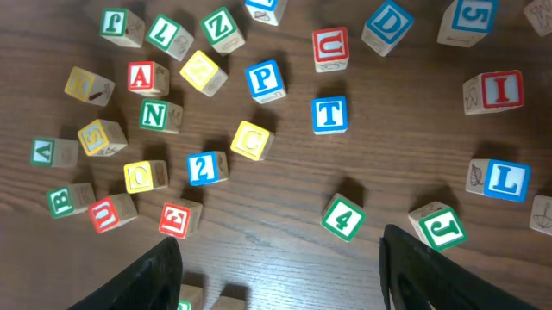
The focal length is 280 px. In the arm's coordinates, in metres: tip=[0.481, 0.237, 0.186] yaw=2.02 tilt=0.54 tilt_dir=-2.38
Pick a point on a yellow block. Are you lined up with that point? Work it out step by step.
Yellow block: pixel (198, 71)
Where the gripper would land: (307, 203)
Gap right in the picture ~ -0.103 m
Gap up in the picture ~ 0.127 m
Picture right, in the arm's axes = (cos(yaw), sin(yaw)) = (cos(2.02), sin(2.02)) = (-0.434, 0.901)
Picture up, in the arm's axes = (-sin(yaw), cos(yaw)) = (-0.901, -0.434)
Move = gap right * picture right + gap up * picture up = -0.103 * (-0.434, 0.901) + 0.127 * (-0.901, -0.434) = (-0.070, -0.148) m
New position = tip + move = (0.481, 0.237) + (-0.070, -0.148) = (0.411, 0.089) m
Length of the move = sqrt((-0.070)**2 + (-0.148)**2) = 0.164 m
Lined up (within 0.02 m)? 0.164 >= 0.02, so no
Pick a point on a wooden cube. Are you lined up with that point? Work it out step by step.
Wooden cube: pixel (89, 87)
Where the gripper would land: (307, 203)
Gap right in the picture ~ -0.228 m
Gap up in the picture ~ 0.119 m
Picture right, in the arm's axes = (cos(yaw), sin(yaw)) = (cos(2.02), sin(2.02)) = (-0.434, 0.901)
Picture up, in the arm's axes = (-sin(yaw), cos(yaw)) = (-0.901, -0.434)
Move = gap right * picture right + gap up * picture up = -0.228 * (-0.434, 0.901) + 0.119 * (-0.901, -0.434) = (-0.008, -0.257) m
New position = tip + move = (0.481, 0.237) + (-0.008, -0.257) = (0.473, -0.020) m
Length of the move = sqrt((-0.008)**2 + (-0.257)**2) = 0.257 m
Lined up (within 0.02 m)? 0.257 >= 0.02, so no
